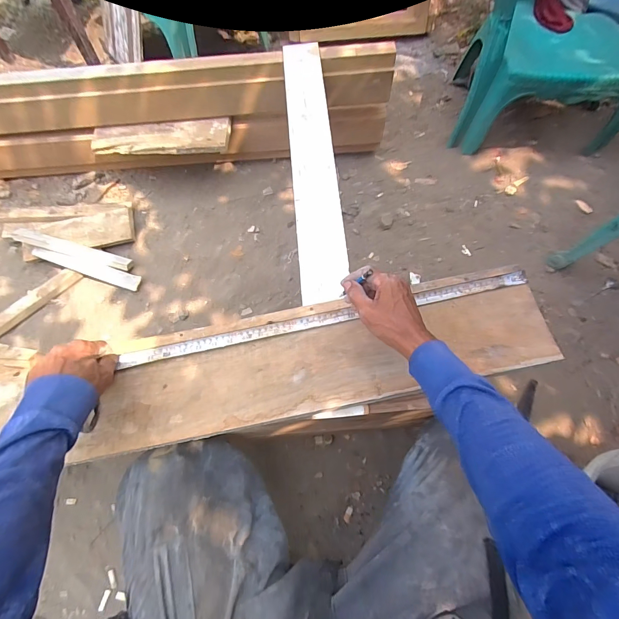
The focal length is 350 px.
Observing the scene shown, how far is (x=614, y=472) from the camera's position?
69.2cm

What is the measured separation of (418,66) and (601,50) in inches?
20.11

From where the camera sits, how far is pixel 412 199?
3.433 feet

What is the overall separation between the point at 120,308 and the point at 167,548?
62.9cm

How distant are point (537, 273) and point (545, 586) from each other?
2.771 feet

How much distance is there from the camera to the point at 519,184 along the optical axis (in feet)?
3.427

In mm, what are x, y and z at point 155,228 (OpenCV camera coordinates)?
(-440, -233, 1012)

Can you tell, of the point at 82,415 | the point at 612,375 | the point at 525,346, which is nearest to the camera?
the point at 82,415

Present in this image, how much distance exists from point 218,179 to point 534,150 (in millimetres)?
965

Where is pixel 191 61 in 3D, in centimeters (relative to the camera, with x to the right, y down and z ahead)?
(-28.0, -59.1, 84.3)

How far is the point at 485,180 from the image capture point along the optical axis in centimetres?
106.0

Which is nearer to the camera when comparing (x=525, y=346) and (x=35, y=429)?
(x=35, y=429)

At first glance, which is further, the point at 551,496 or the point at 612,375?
the point at 612,375

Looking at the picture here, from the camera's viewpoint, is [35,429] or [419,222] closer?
[35,429]

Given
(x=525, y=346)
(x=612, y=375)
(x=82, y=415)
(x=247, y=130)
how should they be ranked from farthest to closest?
(x=247, y=130)
(x=612, y=375)
(x=525, y=346)
(x=82, y=415)

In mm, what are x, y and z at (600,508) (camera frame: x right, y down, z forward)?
(235, 161, 286)

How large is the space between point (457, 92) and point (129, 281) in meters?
1.191

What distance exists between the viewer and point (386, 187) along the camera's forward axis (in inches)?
41.61

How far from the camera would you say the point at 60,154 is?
3.173 ft

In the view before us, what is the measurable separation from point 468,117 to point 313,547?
3.789ft

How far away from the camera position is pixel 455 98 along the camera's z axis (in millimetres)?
1169

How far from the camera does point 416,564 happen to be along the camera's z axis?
1.484 feet

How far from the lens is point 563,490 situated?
303 millimetres
